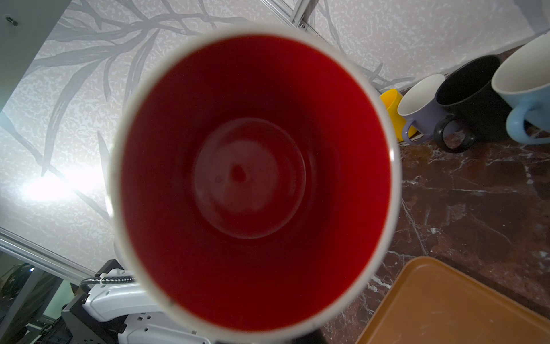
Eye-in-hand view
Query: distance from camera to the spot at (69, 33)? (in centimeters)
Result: 55.9
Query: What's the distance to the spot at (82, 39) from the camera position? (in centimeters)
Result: 56.7
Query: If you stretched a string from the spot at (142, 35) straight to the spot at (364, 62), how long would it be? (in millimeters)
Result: 710
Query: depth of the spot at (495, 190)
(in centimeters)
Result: 27.3
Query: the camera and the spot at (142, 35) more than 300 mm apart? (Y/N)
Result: Y
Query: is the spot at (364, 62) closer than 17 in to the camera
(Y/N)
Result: N
